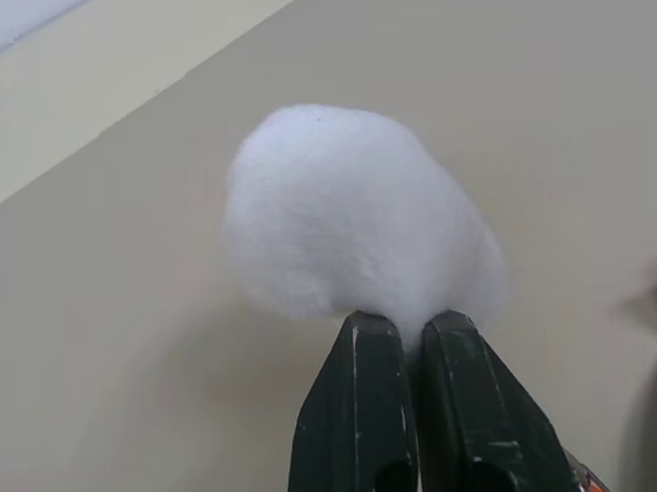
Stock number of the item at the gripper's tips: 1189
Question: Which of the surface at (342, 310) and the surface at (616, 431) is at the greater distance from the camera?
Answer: the surface at (616, 431)

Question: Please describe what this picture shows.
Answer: A soft, white, fluffy object is positioned at the tips of two dark gripper jaws above a plain, light greyish-beige surface.

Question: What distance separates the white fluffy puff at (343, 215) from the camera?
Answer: roughly 8.9 cm

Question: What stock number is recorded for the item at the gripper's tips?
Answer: The recorded stock number is 1189.

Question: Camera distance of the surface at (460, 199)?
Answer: roughly 10.0 cm

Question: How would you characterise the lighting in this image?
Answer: The lighting is soft and diffuse, with only faint shadows on the surface.

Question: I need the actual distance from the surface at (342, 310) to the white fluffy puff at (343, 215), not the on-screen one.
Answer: roughly 1.7 cm

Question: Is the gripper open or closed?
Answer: Nearly closed.

